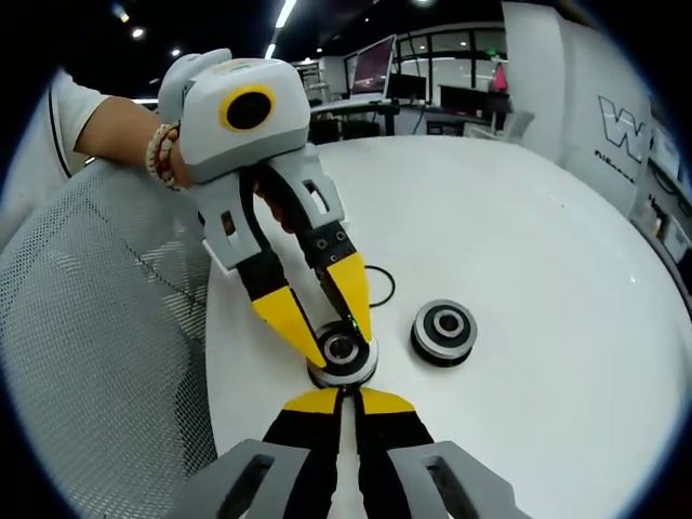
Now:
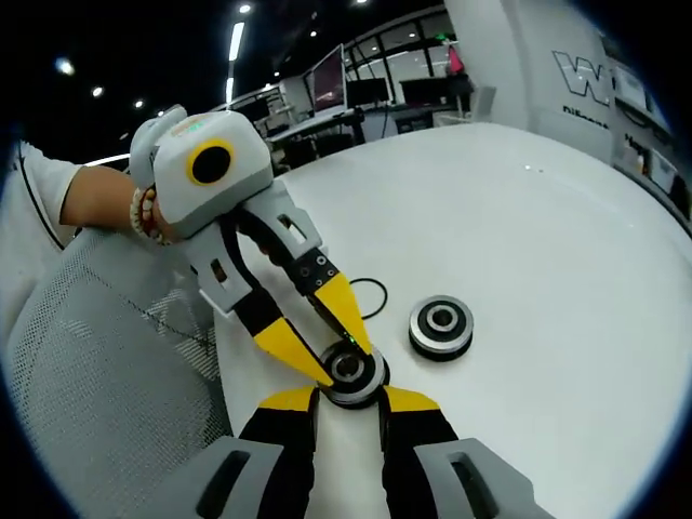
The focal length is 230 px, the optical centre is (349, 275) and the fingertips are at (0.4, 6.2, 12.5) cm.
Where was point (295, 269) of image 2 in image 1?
[312, 239]
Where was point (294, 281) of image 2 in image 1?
[305, 252]
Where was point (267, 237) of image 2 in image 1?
[288, 200]
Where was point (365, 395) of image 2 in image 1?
[352, 381]
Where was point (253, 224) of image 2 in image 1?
[275, 183]
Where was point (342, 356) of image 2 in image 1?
[337, 336]
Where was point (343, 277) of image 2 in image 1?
[359, 258]
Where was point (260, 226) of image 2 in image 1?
[282, 186]
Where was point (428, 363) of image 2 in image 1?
[424, 365]
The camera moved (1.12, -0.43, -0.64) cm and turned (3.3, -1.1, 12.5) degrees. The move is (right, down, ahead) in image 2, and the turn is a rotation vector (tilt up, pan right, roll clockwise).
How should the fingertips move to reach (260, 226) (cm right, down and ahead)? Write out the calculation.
Same point in image 1: (282, 186)
Lens distortion: too large to triangulate
Depth ≈ 13.8 cm
Right of the camera ≈ -5.8 cm
Down from the camera ≈ -3.2 cm
Offset = (right, down, depth) - fingertips = (-5.8, -3.2, 13.8) - (0.4, 6.2, 12.5) = (-6.2, -9.4, 1.3) cm
Between the fingers? no
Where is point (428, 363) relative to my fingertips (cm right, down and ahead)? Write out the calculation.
Same point in image 1: (424, 365)
Lens distortion: too large to triangulate
Depth ≈ 13.5 cm
Right of the camera ≈ 5.1 cm
Down from the camera ≈ 5.7 cm
Offset = (right, down, depth) - fingertips = (5.1, 5.7, 13.5) - (0.4, 6.2, 12.5) = (4.7, -0.5, 1.0) cm
Between the fingers? maybe
